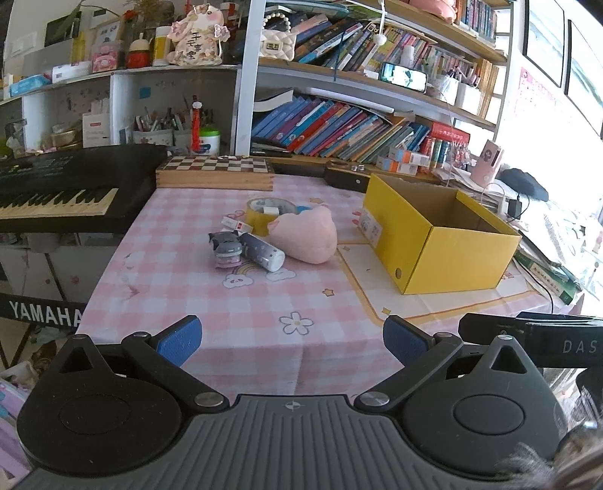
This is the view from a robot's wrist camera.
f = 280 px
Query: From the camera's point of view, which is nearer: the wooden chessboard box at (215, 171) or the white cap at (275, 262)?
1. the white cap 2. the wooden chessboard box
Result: 1
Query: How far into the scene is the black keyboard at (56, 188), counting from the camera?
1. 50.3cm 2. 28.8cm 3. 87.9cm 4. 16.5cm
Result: 1
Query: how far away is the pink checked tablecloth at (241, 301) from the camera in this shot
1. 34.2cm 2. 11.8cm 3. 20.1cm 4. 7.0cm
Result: 1
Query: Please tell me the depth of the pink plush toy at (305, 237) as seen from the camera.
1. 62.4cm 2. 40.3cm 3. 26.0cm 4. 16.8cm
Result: 2
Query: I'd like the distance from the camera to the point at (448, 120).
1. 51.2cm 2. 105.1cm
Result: 2
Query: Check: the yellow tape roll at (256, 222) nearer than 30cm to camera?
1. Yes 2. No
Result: 2
